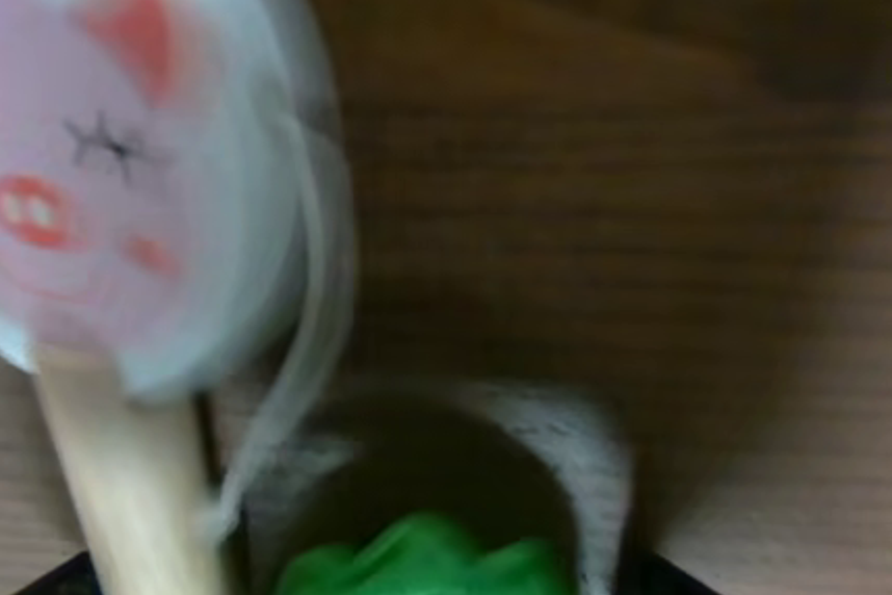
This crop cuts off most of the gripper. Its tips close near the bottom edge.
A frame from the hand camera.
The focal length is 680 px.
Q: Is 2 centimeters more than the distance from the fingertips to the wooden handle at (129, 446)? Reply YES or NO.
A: NO
